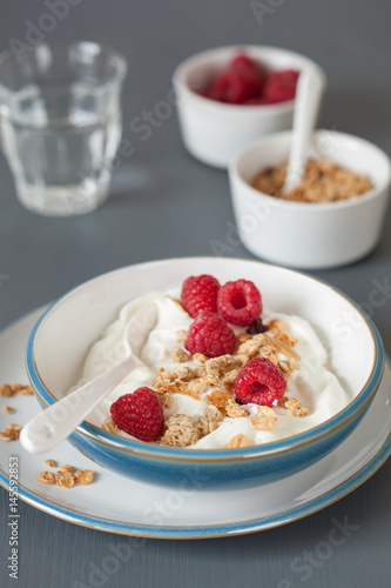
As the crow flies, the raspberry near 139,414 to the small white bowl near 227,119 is 322 mm.
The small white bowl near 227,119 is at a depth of 807 mm.
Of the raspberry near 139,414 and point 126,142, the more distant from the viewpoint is point 126,142.
